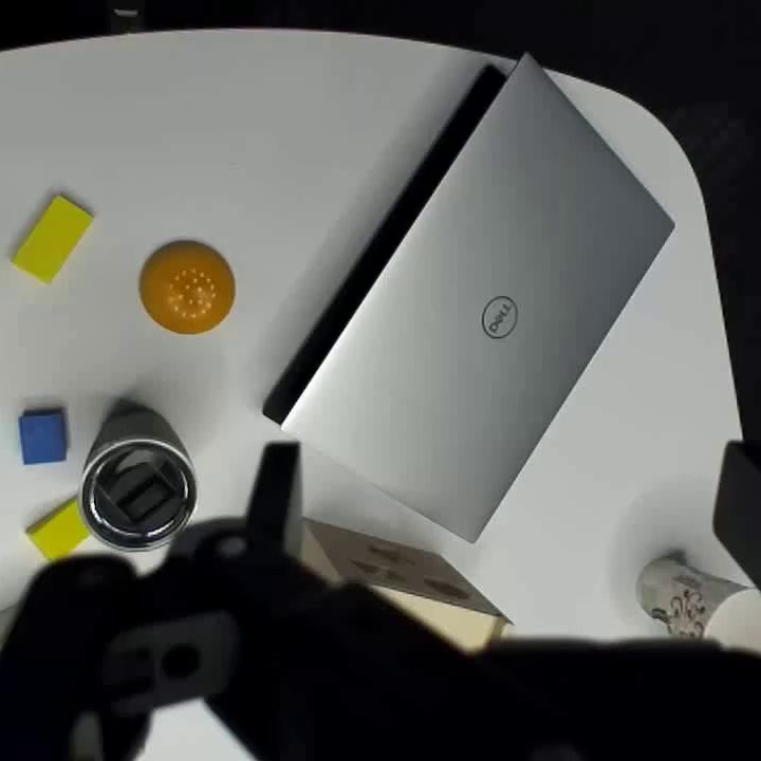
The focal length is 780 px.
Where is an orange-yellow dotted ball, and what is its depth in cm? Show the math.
Pixel: (184, 276)
Edge pixels: (141, 287), (234, 287)
Size in the image = 234 - 141 = 93 px
Physical size ≈ 6.9 cm
Distance = focal length · physical size / size in the image = 780 · 6.9 / 93 = 57.9 cm
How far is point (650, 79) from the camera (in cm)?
161.0
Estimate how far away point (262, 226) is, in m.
0.61
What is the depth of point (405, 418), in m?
0.62
